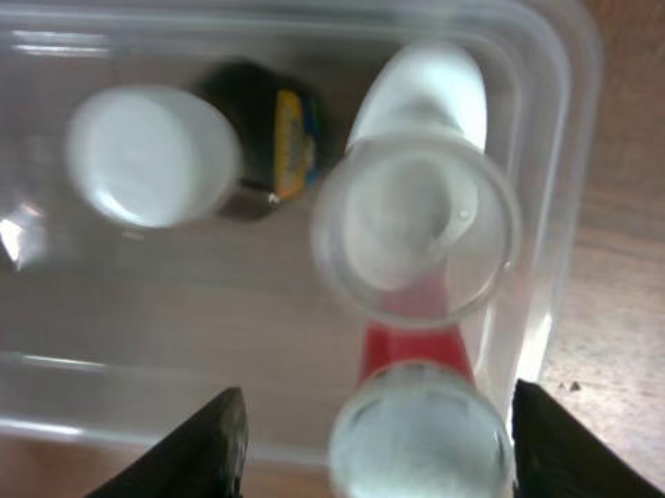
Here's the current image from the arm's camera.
Operator: Say the depth of the point at (251,162). Answer in centimetres.
Robot: approximately 12.8 cm
Operator: I'd like the distance from the camera to the point at (455,79). Answer in centimetres.
Robot: approximately 9.8 cm
Operator: Determine whether the point at (582,155) or the point at (466,432) is closer to the camera.
Robot: the point at (466,432)
Operator: Is it the point at (377,433) or the point at (191,262) that's farther from the camera?
Robot: the point at (191,262)
Operator: depth from camera for the point at (151,173)
Answer in centimetres.
Robot: approximately 9.7 cm
Operator: The point at (151,173) from the point at (191,262), distance? Answer in centimetres.
Robot: approximately 14.6 cm
